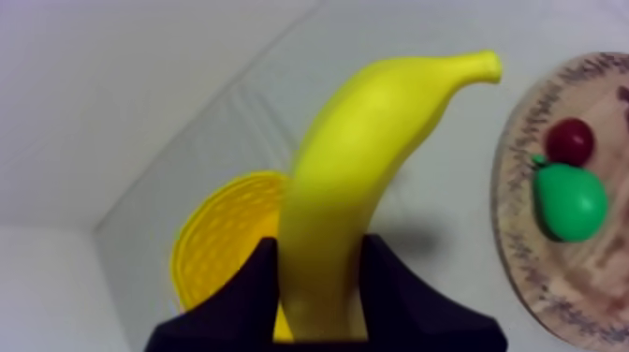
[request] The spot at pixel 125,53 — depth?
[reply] 15.6 inches.
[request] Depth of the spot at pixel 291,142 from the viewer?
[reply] 18.7 inches.
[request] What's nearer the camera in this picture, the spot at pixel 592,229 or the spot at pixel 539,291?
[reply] The spot at pixel 592,229.
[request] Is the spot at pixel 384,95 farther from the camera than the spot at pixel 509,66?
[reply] Nope.
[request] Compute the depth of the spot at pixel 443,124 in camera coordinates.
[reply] 15.7 inches.
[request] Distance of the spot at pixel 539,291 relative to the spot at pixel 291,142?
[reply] 13.9 inches.
